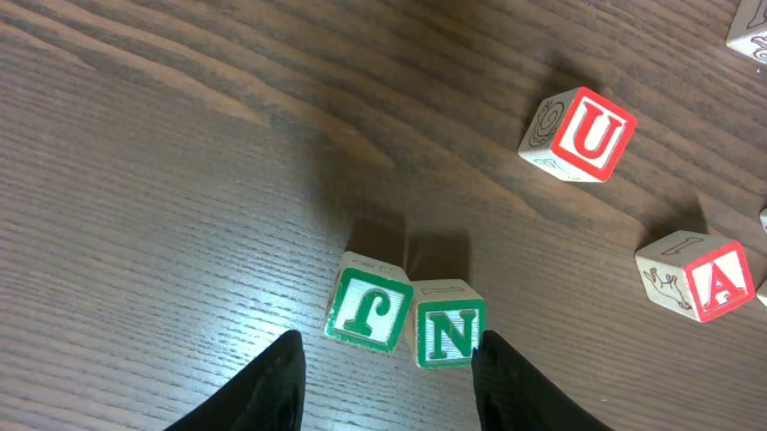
- Which way is the pale block @ column 747, row 37 from the gripper, left or right?
A: right
B: left
- A
- How far ahead of the fingertips is the pale block @ column 747, row 37, measured along the gripper's pointing direction?
A: 13.4 cm
B: 29.1 cm
C: 2.9 cm
D: 6.2 cm
- A
- How far must you still advance to be level with the cube @ column 372, row 297?
A: 2.5 cm
B: 5.5 cm
- B
- What lateral correction lines the TCP up with the cube @ column 372, row 297? Give it in cm.
- 0.5 cm left
